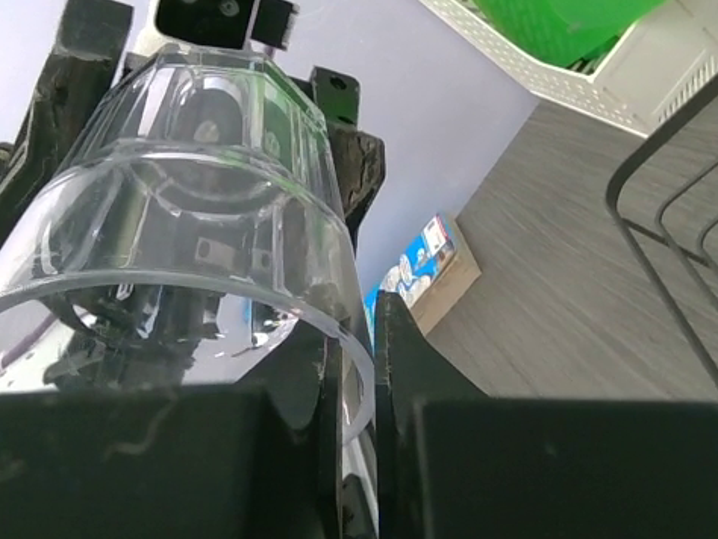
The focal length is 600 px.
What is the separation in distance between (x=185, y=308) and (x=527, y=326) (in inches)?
15.93

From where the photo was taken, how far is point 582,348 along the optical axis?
17.26 inches

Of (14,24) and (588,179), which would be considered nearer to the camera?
(588,179)

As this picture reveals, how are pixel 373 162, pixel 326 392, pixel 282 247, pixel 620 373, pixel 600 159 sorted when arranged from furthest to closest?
pixel 600 159
pixel 620 373
pixel 373 162
pixel 282 247
pixel 326 392

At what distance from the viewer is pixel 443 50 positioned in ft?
2.17

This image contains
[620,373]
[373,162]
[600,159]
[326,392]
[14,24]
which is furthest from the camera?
[14,24]

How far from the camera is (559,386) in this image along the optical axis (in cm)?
44.0

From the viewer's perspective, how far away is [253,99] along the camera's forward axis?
0.14m

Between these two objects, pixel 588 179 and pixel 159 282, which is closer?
pixel 159 282

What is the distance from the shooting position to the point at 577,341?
0.45 metres

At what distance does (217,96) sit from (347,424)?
0.08m

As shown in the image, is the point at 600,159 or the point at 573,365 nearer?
the point at 573,365

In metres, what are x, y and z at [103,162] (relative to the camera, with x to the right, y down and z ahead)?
(-0.051, -0.021, 0.118)

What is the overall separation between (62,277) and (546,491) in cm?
8.8

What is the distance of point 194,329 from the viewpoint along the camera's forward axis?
5.67 inches

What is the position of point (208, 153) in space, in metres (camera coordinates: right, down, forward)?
(-0.030, -0.023, 0.118)

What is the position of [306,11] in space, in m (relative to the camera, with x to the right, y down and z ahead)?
(-0.056, -0.277, 0.622)

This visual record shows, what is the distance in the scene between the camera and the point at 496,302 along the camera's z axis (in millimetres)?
557

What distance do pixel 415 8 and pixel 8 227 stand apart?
57.0 cm

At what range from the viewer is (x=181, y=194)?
0.364 feet

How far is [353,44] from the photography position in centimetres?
64.3

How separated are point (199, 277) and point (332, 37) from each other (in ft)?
1.95

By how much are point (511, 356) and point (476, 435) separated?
19.06 inches
